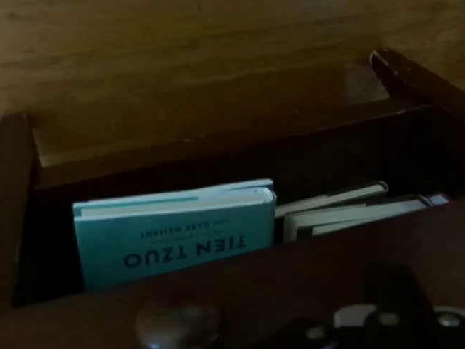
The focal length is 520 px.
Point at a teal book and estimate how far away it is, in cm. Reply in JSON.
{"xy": [146, 234], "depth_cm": 41.4}
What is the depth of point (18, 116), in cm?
55.0
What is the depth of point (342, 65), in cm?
64.0
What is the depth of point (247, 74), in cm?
60.8
